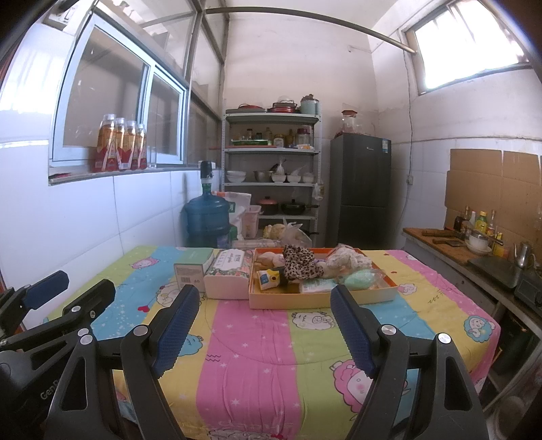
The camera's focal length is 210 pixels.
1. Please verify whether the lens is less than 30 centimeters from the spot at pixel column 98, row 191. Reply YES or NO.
NO.
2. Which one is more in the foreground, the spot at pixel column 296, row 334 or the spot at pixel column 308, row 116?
The spot at pixel column 296, row 334.
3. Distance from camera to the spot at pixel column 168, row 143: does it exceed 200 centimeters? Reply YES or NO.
NO.
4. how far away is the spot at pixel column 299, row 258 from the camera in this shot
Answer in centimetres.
43.0 centimeters.
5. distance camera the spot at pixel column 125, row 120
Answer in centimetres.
51.4 centimeters.
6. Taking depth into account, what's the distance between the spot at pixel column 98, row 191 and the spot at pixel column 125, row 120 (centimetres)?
27.2 centimeters.
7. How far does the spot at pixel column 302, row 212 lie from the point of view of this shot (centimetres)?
221.1 centimeters.
